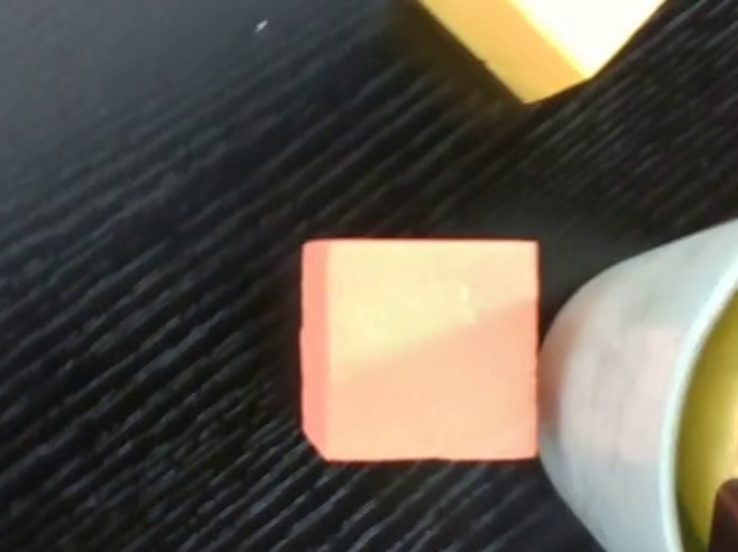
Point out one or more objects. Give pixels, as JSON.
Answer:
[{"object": "green cup", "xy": [622, 415]}]

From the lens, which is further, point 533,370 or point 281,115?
point 281,115

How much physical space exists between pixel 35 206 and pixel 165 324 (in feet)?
0.111

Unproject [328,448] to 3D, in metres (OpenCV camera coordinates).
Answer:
(-0.007, 0.028, 0.193)

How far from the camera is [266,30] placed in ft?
0.795

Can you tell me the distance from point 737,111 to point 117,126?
0.132m

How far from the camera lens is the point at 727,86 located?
0.256m

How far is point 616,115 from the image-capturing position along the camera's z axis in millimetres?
251

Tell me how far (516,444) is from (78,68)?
115mm

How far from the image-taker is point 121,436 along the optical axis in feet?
0.743

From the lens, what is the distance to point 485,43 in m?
0.235

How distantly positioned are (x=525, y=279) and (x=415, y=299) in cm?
2.0

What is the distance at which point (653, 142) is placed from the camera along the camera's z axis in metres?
0.252

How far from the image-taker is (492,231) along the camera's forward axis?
0.242 metres

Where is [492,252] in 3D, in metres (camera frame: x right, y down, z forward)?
(0.021, -0.004, 0.201)

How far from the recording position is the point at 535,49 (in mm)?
219

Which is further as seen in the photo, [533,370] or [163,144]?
[163,144]
